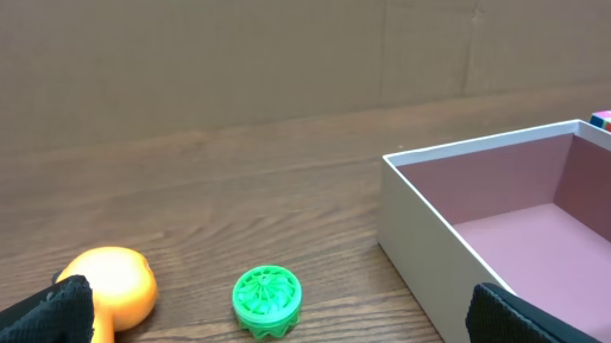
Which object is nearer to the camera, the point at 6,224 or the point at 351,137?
the point at 6,224

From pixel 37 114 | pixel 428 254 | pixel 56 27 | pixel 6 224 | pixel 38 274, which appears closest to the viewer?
pixel 428 254

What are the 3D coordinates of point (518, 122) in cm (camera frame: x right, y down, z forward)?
(30.0, -6.9, 55.7)

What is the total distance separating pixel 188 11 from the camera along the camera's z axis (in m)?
0.498

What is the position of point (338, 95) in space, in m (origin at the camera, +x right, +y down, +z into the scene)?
(0.050, -0.120, 0.606)

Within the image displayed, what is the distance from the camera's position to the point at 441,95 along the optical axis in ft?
2.114

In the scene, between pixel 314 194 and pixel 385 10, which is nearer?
pixel 314 194

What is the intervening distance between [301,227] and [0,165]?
0.461 metres

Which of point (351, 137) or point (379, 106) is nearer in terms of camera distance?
point (351, 137)

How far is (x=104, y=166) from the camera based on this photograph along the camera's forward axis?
50.8 centimetres

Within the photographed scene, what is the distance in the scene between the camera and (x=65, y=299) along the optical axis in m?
0.082

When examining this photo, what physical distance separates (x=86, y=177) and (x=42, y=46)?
0.184 meters

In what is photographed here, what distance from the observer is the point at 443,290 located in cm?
25.9

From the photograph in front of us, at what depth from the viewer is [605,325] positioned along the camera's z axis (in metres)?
0.279

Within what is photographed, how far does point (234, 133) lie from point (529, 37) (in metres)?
0.490

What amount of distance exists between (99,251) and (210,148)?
27.6 centimetres

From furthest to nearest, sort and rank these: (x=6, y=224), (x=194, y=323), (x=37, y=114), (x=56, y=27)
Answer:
(x=37, y=114) → (x=56, y=27) → (x=6, y=224) → (x=194, y=323)

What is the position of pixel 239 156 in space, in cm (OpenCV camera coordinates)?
(-8.9, -2.1, 51.5)

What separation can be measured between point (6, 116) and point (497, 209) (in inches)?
25.08

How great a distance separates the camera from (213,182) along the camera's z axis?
0.462 m

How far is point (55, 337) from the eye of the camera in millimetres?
78

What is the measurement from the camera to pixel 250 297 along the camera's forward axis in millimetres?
281

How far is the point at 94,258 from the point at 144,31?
1.138ft
